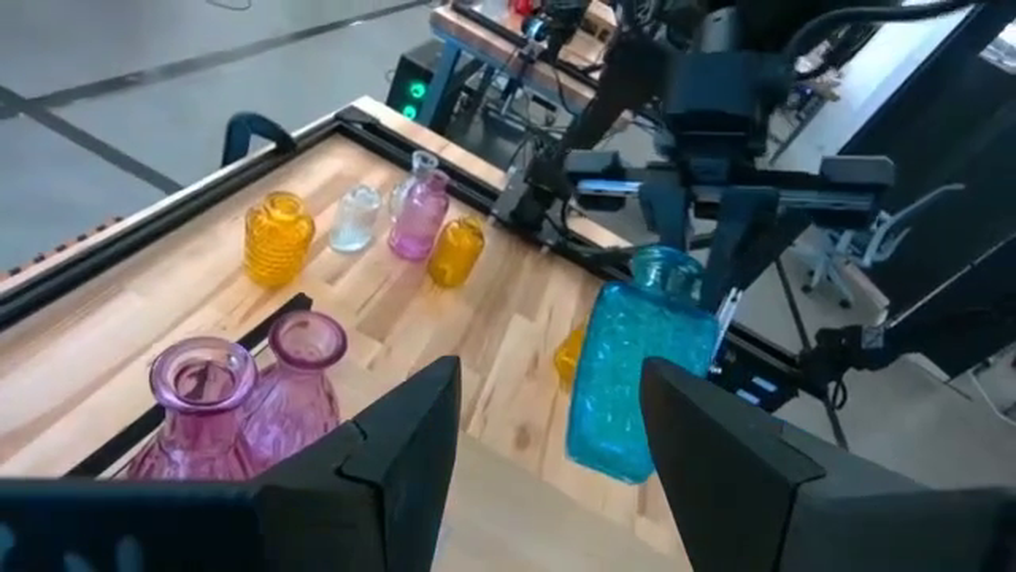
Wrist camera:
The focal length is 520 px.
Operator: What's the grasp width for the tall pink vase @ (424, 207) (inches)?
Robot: 2.3 in
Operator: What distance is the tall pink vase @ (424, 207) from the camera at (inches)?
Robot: 27.5 in
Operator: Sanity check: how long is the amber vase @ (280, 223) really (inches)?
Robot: 4.2 in
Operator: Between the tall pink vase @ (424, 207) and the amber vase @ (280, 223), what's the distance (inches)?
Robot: 8.0 in
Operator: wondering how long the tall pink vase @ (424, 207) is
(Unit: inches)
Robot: 5.2 in
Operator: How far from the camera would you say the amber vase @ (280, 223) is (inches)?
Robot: 21.7 in
